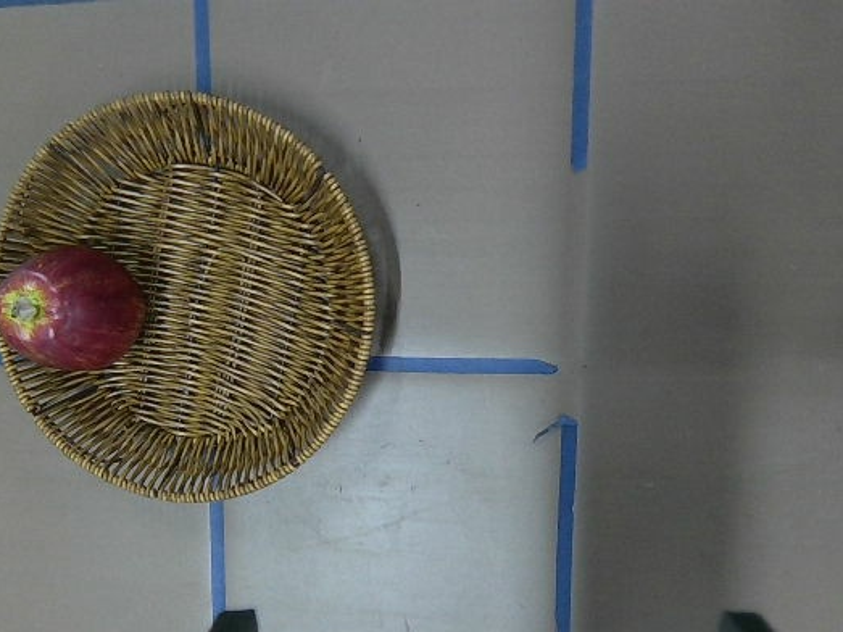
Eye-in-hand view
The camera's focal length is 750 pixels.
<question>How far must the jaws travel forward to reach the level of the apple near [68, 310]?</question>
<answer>279 millimetres</answer>
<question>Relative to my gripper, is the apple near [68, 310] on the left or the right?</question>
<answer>left</answer>
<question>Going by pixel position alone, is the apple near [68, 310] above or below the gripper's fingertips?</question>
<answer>above</answer>
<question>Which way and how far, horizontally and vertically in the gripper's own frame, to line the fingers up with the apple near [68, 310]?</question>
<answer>219 millimetres left / 24 millimetres up</answer>
